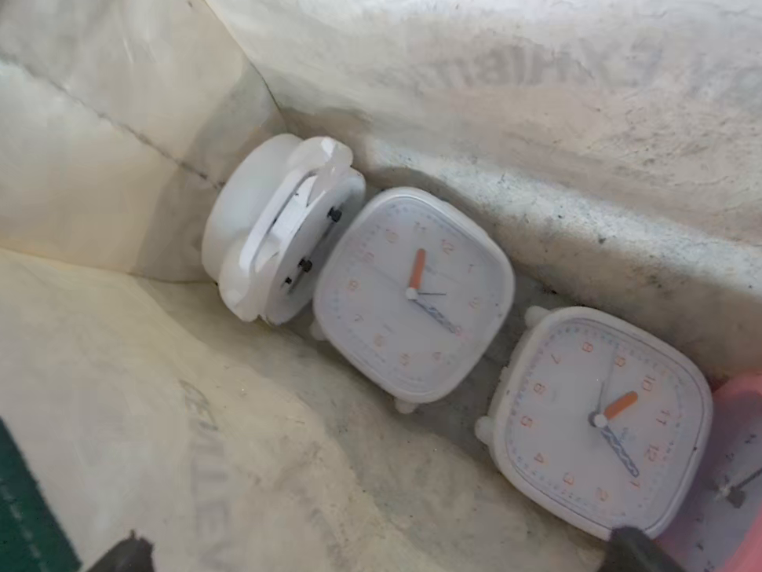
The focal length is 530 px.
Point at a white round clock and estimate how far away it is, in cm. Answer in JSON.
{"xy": [595, 428], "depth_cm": 25.3}
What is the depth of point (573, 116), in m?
0.17
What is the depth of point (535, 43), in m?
0.15
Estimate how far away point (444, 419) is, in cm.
29.7
